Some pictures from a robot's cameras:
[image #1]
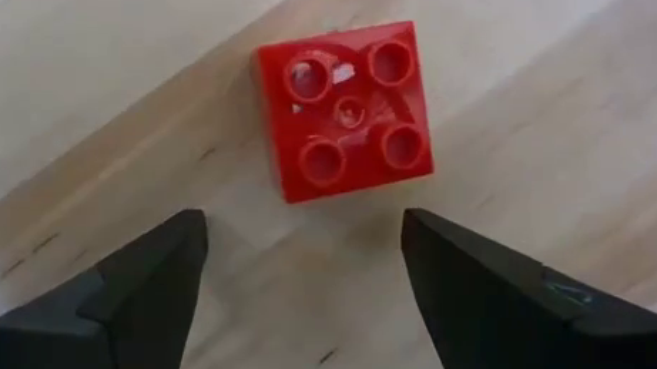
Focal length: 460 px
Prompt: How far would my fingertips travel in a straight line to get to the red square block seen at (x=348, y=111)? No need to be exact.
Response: 0.03 meters

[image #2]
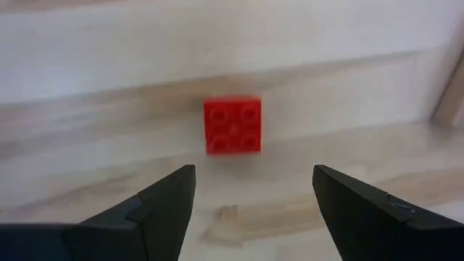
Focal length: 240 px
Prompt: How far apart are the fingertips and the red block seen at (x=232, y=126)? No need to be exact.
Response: 0.04 meters

